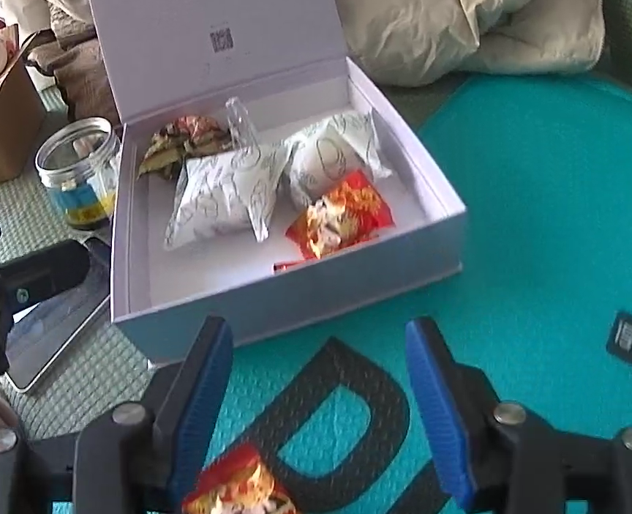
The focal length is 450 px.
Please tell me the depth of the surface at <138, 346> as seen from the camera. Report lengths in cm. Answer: 26.9cm
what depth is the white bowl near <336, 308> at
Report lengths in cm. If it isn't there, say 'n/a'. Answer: n/a
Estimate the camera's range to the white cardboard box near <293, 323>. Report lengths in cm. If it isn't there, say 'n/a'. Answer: 29.3cm
